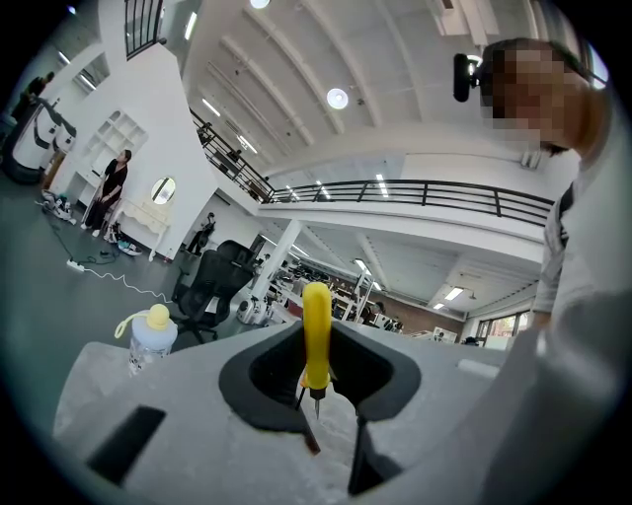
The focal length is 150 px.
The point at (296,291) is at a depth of 3.1 m.
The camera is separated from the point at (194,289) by 1.1 m.
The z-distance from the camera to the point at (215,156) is 3.9 m.
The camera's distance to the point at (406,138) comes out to 3.2 m.
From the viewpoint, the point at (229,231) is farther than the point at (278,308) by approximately 2.4 m.
